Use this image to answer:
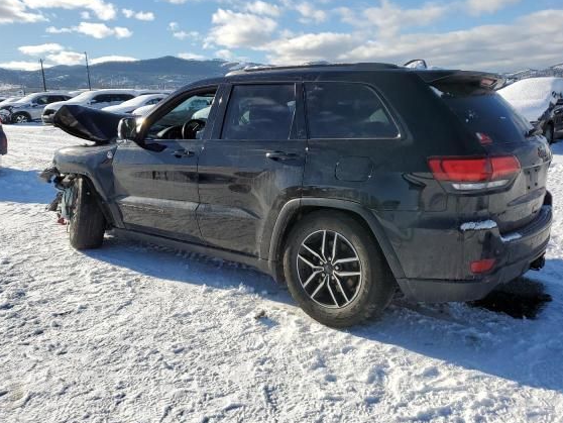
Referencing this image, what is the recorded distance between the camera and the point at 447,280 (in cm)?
285

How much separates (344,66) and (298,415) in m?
2.29

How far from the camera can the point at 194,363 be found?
2856mm

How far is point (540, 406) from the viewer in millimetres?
2462

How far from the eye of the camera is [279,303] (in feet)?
12.1

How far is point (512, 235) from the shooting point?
115 inches

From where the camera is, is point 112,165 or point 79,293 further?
point 112,165

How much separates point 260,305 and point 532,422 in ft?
6.34

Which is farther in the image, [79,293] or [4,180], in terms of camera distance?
[4,180]

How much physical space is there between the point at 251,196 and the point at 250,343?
41.1 inches

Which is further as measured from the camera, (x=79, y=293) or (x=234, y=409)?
(x=79, y=293)

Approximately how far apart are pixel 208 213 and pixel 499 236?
2123 mm

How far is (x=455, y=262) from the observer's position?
2783 mm

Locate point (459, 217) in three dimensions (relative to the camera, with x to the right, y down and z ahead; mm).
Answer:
(1023, 34, 2722)

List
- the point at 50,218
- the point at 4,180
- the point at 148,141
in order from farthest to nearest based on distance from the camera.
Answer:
1. the point at 4,180
2. the point at 50,218
3. the point at 148,141

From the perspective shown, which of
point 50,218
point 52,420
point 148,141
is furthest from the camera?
point 50,218

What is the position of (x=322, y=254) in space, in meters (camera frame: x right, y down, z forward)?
(0.28, 0.29, 3.21)

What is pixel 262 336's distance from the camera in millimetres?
3182

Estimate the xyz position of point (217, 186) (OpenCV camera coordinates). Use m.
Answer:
(-0.50, -0.20, 3.70)

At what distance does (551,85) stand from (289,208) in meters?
12.4

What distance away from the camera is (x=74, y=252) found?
482cm

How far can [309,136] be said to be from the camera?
3.24 metres

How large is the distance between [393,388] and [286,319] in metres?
1.00
